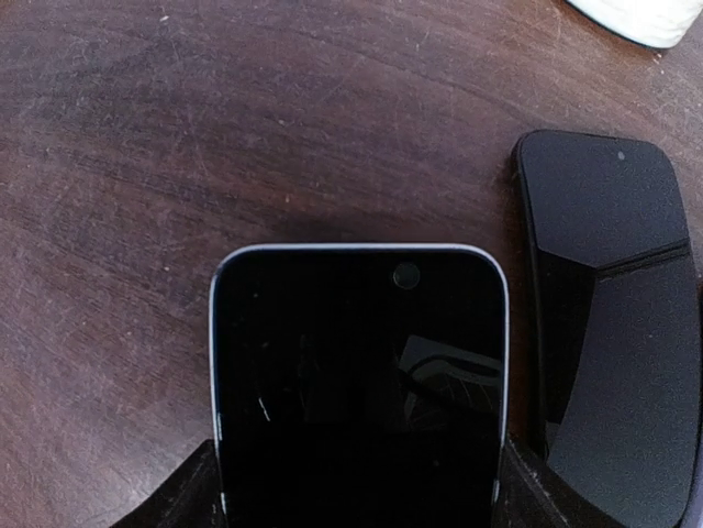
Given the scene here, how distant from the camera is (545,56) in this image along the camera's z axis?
0.411ft

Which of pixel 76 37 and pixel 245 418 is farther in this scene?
pixel 76 37

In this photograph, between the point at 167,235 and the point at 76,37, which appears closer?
the point at 167,235

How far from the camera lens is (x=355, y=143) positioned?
115mm

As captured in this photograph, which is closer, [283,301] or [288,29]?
[283,301]

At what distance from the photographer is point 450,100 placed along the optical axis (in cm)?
11.9

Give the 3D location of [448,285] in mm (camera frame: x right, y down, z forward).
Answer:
(23, 6, 91)

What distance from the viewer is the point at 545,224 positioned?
0.333 feet

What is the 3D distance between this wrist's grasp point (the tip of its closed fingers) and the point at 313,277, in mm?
52

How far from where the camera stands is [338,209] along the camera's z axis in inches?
4.35

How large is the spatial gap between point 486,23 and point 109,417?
20.6 cm

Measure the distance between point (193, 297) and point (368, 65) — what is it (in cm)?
9.9

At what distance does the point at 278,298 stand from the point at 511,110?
102 mm

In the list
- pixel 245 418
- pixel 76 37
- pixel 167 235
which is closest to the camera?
pixel 245 418

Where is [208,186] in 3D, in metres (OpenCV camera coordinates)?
(-0.048, -0.024, 0.113)

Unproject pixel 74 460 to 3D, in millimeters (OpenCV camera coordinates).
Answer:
(-100, 71, 92)

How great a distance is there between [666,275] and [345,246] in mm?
111

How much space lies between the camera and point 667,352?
9.3 centimetres

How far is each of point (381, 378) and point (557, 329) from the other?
53 millimetres

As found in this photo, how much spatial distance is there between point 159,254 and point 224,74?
0.234 feet

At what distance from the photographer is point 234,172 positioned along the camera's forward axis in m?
0.114

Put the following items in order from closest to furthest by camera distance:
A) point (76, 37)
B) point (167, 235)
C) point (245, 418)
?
point (245, 418) < point (167, 235) < point (76, 37)

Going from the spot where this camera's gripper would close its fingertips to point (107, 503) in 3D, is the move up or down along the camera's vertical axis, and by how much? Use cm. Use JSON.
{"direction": "down", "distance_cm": 2.9}

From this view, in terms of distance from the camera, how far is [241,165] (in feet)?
0.375

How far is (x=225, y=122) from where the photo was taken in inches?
4.64

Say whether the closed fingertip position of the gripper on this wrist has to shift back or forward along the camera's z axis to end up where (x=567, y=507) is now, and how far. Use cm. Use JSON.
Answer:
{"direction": "back", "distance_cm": 4.0}

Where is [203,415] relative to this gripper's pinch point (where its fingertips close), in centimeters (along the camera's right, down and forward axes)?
(-4.7, -0.9, 0.5)
